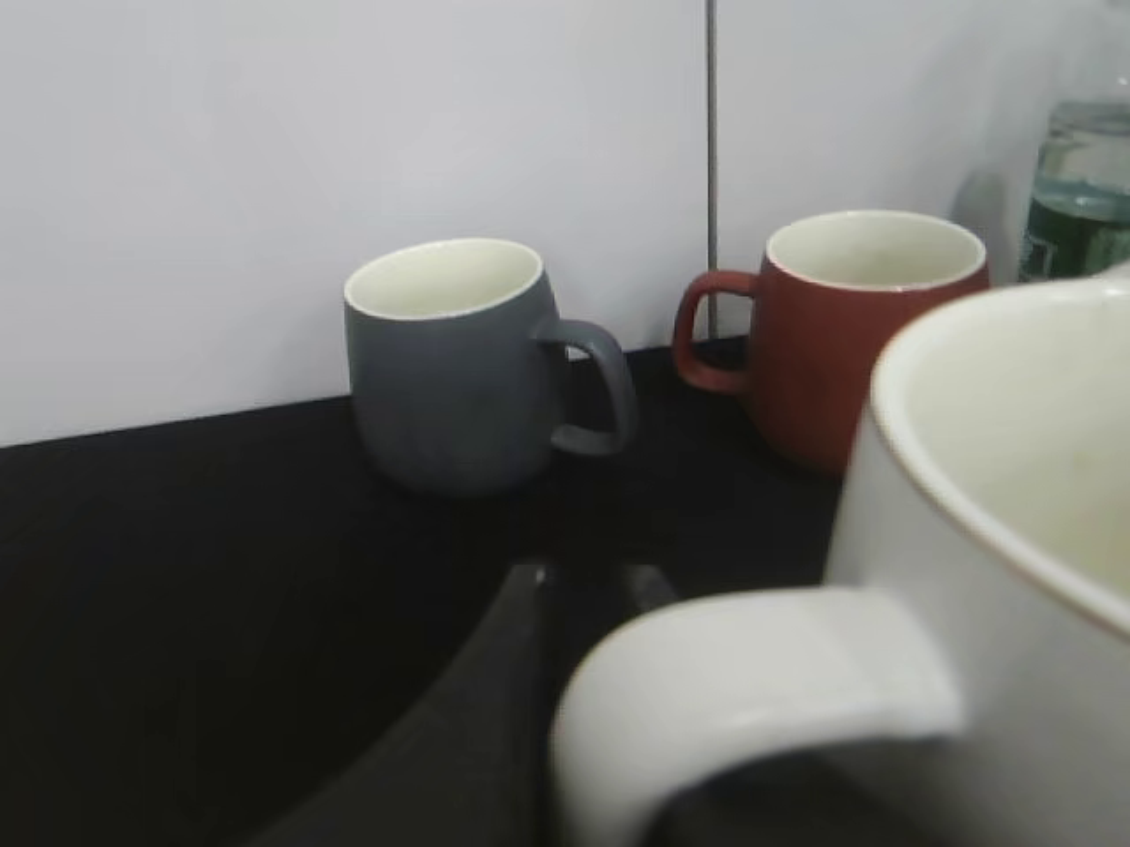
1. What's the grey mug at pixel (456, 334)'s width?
approx. 97mm
